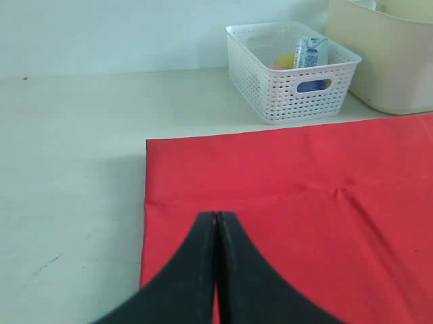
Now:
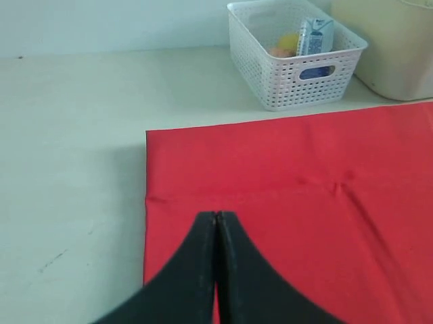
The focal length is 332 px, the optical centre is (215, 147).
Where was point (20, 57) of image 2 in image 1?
[25, 79]
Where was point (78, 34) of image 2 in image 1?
[83, 56]
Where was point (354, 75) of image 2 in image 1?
[350, 91]
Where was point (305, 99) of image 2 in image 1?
[303, 113]
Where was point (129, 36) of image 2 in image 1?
[132, 58]
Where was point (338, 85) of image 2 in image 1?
[335, 99]
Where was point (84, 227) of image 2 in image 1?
[81, 231]
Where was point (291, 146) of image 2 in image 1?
[290, 154]
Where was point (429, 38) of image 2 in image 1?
[421, 51]
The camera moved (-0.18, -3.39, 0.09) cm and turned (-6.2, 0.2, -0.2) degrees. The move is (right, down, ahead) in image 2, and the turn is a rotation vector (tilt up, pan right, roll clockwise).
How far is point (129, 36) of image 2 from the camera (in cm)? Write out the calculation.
Same point in image 1: (132, 58)
Lens distortion: small
Without the rotation = (132, 58) rotated by (6.2, -0.2, 0.2) degrees = (128, 18)
Disparity in y = 18 - 36 = -18 px
Pixels from centre = 18 - 147 = -129 px
Depth = (focal length * move down - pixels from centre * move ahead) / disparity = (332 * (-3.39) - (-129) * 0.09) / (-18) = (-1125.48 - (-11.61)) / (-18) = -1113.87 / (-18) = 61.9 cm
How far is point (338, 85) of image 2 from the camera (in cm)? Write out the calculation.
Same point in image 1: (335, 99)
Lens distortion: small
Without the rotation = (335, 99) rotated by (6.2, -0.2, 0.2) degrees = (337, 62)
Disparity in y = 62 - 85 = -23 px
Pixels from centre = 62 - 147 = -85 px
Depth = (focal length * move down - pixels from centre * move ahead) / disparity = (332 * (-3.39) - (-85) * 0.09) / (-23) = (-1125.48 - (-7.65)) / (-23) = -1117.83 / (-23) = 48.6 cm
